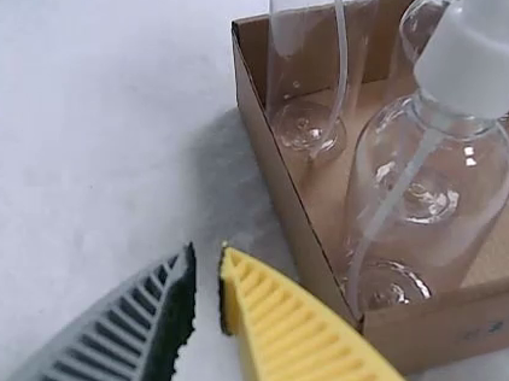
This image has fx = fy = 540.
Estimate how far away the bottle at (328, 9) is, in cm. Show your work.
True size: about 4.3 cm
Opposite edges: (271, 7), (376, 11)
Apparent size = sqrt((376 - 271)^2 + (11 - 7)^2) = 105 px
Depth = focal length * true size / apparent size = 540 * 4.3 / 105 = 22.1 cm
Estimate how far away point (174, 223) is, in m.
0.26
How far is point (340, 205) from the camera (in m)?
0.27
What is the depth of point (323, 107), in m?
0.27
